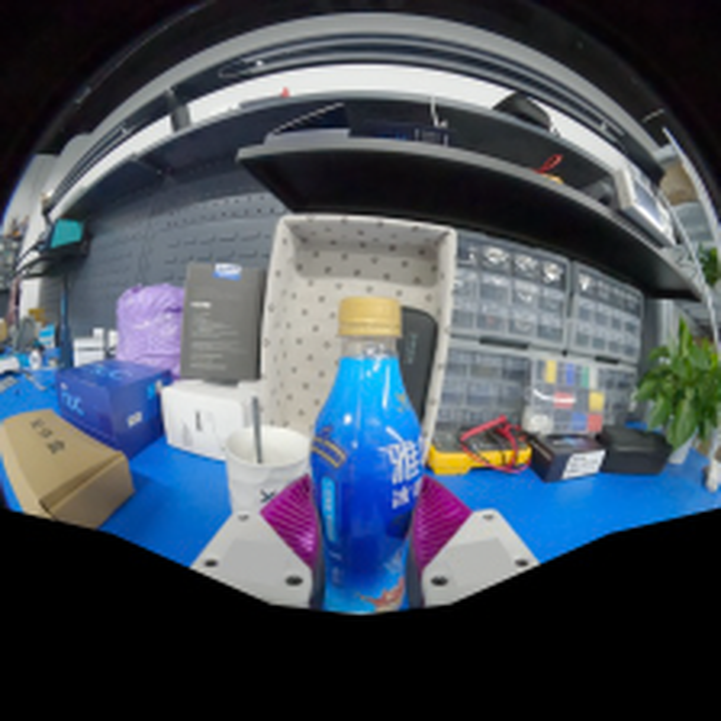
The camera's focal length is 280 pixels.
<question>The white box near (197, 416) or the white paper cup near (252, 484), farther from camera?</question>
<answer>white box</answer>
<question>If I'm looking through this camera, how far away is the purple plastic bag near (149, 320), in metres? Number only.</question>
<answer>0.404</answer>
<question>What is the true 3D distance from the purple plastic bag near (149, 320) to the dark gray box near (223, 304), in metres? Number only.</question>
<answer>0.168</answer>
